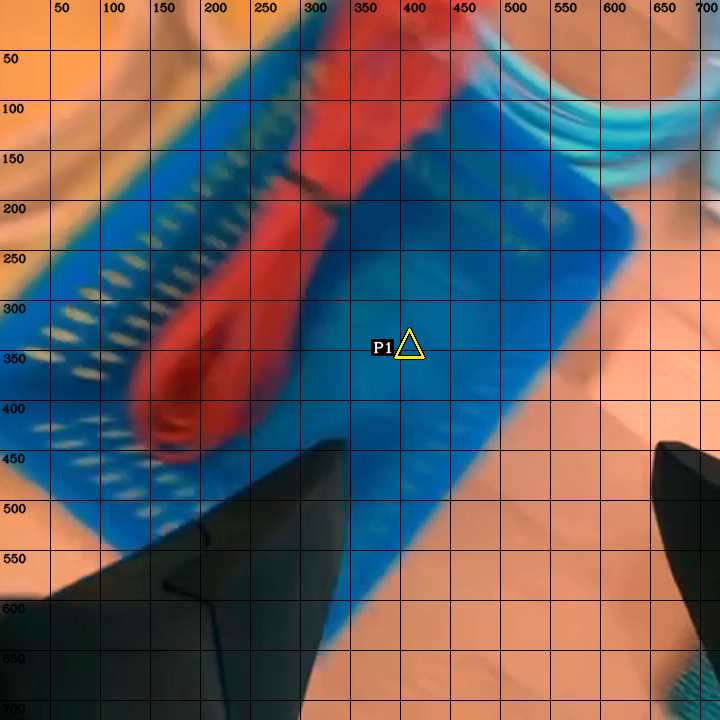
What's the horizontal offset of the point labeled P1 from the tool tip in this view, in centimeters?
2.4 to the left
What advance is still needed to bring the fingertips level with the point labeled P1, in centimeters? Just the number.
12.2
